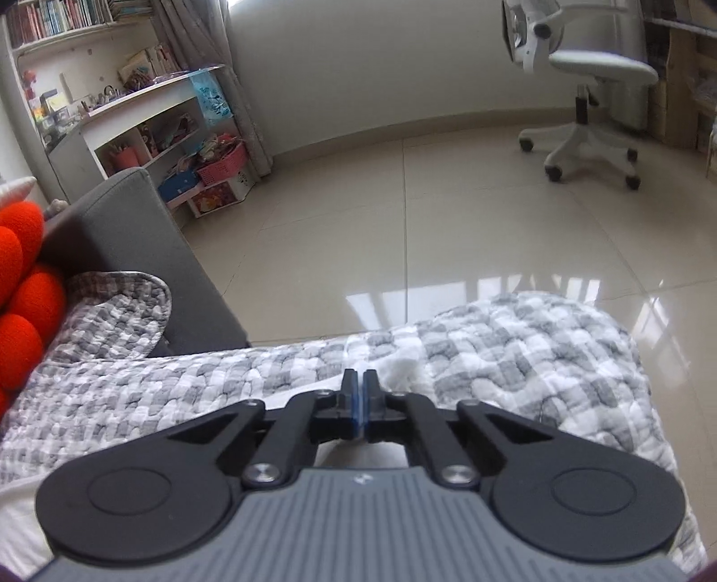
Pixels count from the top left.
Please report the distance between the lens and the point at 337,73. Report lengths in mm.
1441 mm
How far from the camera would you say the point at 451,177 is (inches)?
46.5 in
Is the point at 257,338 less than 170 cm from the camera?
Yep
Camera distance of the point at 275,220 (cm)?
131.2 cm
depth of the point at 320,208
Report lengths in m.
1.271 m
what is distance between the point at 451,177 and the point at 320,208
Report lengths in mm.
519 mm
